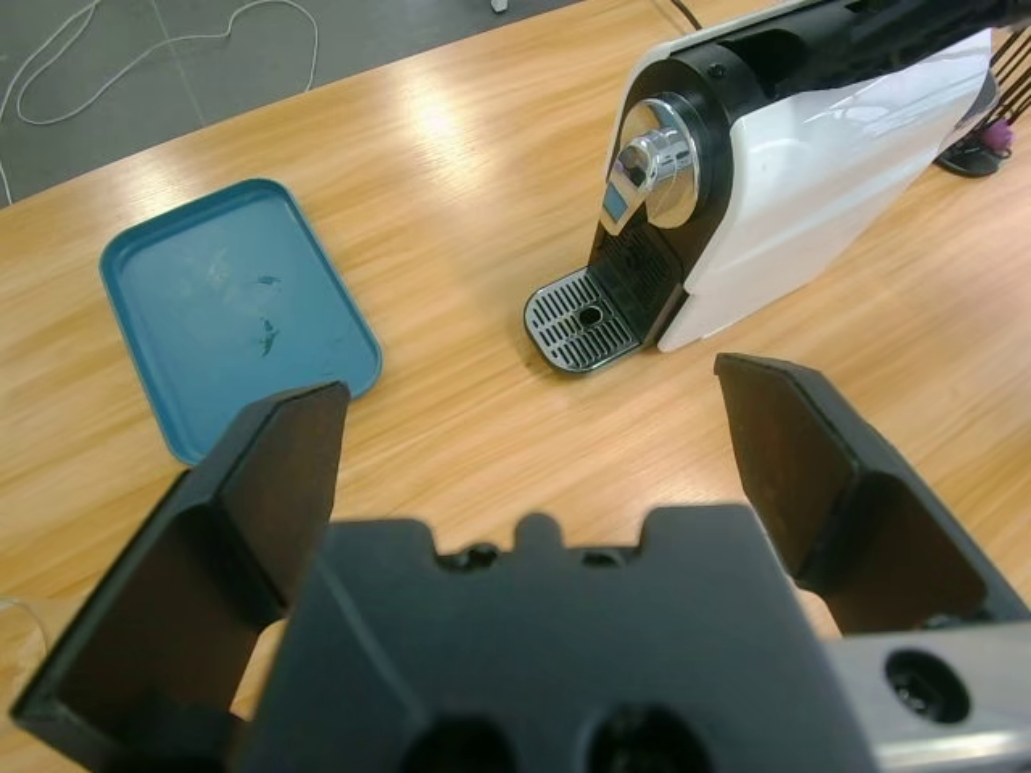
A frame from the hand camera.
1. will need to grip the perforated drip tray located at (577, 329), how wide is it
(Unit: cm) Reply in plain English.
Probably around 7.3 centimeters.
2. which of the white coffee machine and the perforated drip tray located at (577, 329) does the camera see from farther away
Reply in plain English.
I'd go with the perforated drip tray.
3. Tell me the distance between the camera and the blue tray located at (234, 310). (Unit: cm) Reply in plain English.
I'd estimate 40.1 centimeters.
